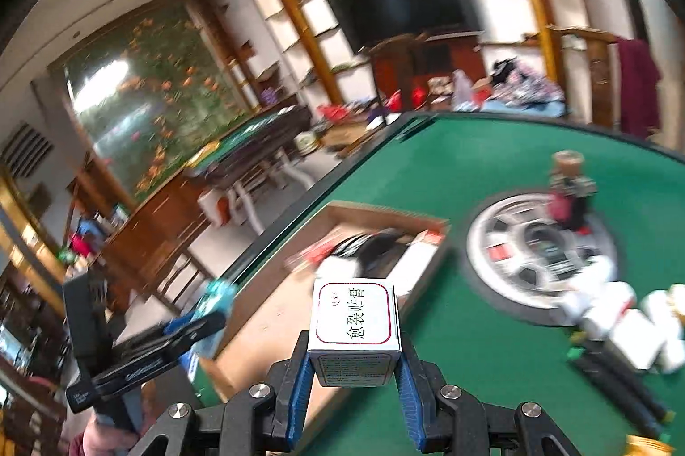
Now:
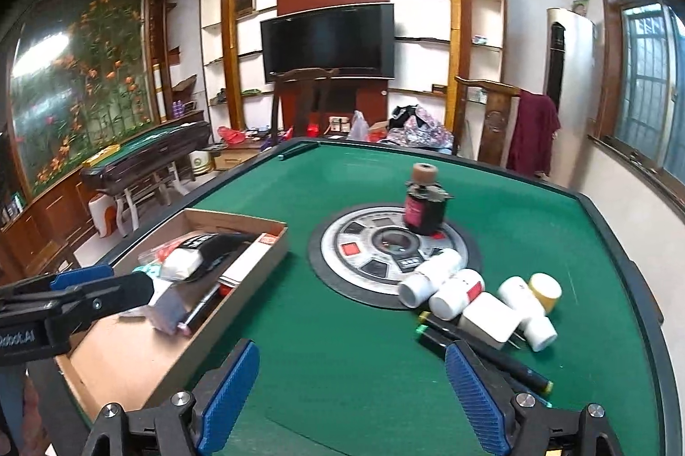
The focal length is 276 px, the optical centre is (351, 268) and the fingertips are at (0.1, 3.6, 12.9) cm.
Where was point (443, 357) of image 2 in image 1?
[591, 383]
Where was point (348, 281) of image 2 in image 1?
[497, 292]
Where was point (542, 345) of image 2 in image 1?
[673, 369]
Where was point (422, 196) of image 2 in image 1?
[569, 191]
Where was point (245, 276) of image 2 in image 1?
[414, 284]
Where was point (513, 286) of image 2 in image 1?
[658, 300]
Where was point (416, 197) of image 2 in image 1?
[563, 193]
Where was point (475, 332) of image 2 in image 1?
[620, 355]
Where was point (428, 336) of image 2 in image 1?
[580, 361]
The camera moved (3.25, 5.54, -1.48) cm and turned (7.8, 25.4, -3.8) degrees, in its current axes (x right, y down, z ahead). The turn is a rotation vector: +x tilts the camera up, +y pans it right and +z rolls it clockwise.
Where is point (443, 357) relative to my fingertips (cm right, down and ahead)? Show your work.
Same point in image 1: (591, 383)
Lens distortion: too large to triangulate
Depth ≈ 22.7 cm
Right of the camera ≈ 8.1 cm
Down from the camera ≈ 7.9 cm
From the fingertips = (right, down, depth) - fingertips = (8.1, 7.9, 22.7) - (0.1, 3.6, 12.9) = (8.0, 4.3, 9.8) cm
Between the fingers? no
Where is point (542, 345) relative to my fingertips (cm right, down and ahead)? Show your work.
Same point in image 1: (673, 369)
Lens distortion: too large to triangulate
Depth ≈ 21.4 cm
Right of the camera ≈ 18.5 cm
Down from the camera ≈ 7.5 cm
From the fingertips = (right, down, depth) - fingertips = (18.5, 7.5, 21.4) - (0.1, 3.6, 12.9) = (18.4, 3.9, 8.5) cm
Between the fingers? no
